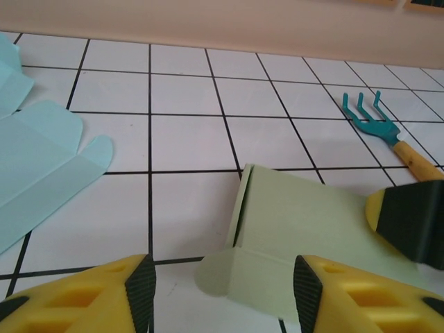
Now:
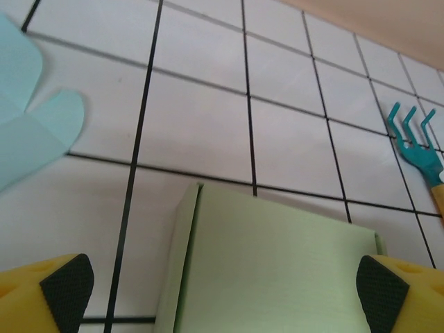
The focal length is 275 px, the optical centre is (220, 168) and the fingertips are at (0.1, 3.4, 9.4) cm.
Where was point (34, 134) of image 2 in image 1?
[84, 165]
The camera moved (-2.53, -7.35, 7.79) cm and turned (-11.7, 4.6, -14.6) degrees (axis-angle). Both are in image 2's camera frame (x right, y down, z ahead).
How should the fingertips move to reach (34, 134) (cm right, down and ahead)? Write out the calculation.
Match in image 1: (84, 165)
Lens distortion: small
With the camera's turn undone = (84, 165) rotated by (11.7, -4.6, 14.6) degrees = (63, 66)
Disparity in y = 66 - 134 = -68 px
Pixels from centre = 66 - 168 = -102 px
Depth = (focal length * move down - pixels from centre * move ahead) / disparity = (275 * (-7.35) - (-102) * 7.79) / (-68) = (-2021.25 - (-794.58)) / (-68) = -1226.67 / (-68) = 18.0 cm
Right of the camera ~ -12.4 cm
Down from the camera ~ -2.2 cm
Offset = (right, down, depth) - fingertips = (-12.4, -2.2, 18.0) - (0.1, 3.4, 9.4) = (-12.5, -5.6, 8.6) cm
Between the fingers? no
